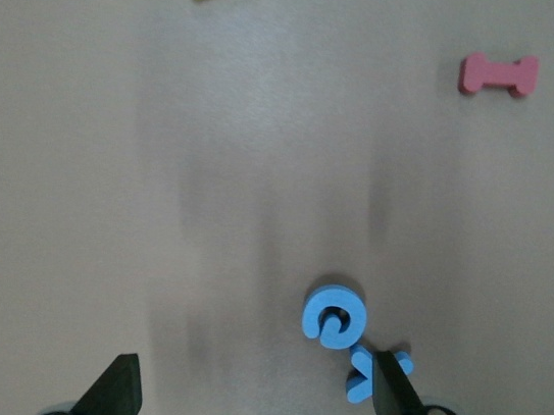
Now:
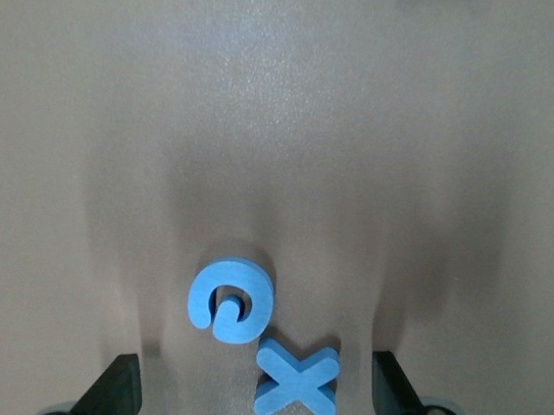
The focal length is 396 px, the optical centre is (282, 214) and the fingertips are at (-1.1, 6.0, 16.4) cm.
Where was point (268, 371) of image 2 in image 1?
[360, 369]
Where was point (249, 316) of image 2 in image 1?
[348, 329]
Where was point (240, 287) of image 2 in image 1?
[342, 307]
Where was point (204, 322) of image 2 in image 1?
[314, 334]
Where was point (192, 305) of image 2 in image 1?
[305, 321]
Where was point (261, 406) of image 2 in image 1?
[354, 395]
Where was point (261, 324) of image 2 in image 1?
[357, 335]
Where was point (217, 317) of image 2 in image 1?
[324, 330]
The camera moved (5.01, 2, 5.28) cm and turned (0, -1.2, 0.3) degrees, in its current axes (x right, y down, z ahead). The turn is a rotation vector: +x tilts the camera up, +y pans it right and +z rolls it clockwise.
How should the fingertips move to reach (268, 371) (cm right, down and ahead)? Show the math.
Match in image 1: (360, 369)
Lens distortion: small
With the camera's turn undone = (360, 369) rotated by (0, 1.2, -0.3) degrees = (369, 369)
Shift in x = 369 - 268 = 101 px
Pixels from centre = 369 - 282 = 87 px
Depth = (focal length × move right - pixels from centre × move ahead) / shift = (396 × 5.01 - 87 × 5.28) / 101 = (1983.96 - 459.36) / 101 = 1524.6 / 101 = 15.1 cm
Right of the camera = (x - centre x) × depth / focal length = (268 - 282) × 15.1 / 396 = -0.5 cm
Down from the camera = (y - centre y) × depth / focal length = (371 - 214) × 15.1 / 396 = 6.0 cm
Offset = (right, down, depth) - fingertips = (-0.5, 6.0, 15.1) - (-1.1, 6.0, 16.4) = (0.6, 0.0, -1.3) cm
Between the fingers? yes
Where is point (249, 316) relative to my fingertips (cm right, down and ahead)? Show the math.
Match in image 1: (348, 329)
Lens distortion: small
With the camera's turn undone = (348, 329) rotated by (0, 1.2, -0.3) degrees = (357, 329)
Shift in x = 357 - 249 = 108 px
Pixels from centre = 357 - 282 = 75 px
Depth = (focal length × move right - pixels from centre × move ahead) / shift = (396 × 5.01 - 75 × 5.28) / 108 = (1983.96 - 396) / 108 = 1587.96 / 108 = 14.7 cm
Right of the camera = (x - centre x) × depth / focal length = (249 - 282) × 14.7 / 396 = -1.2 cm
Down from the camera = (y - centre y) × depth / focal length = (316 - 214) × 14.7 / 396 = 3.8 cm
Offset = (right, down, depth) - fingertips = (-1.2, 3.8, 14.7) - (-1.1, 6.0, 16.4) = (-0.1, -2.2, -1.7) cm
Between the fingers? no
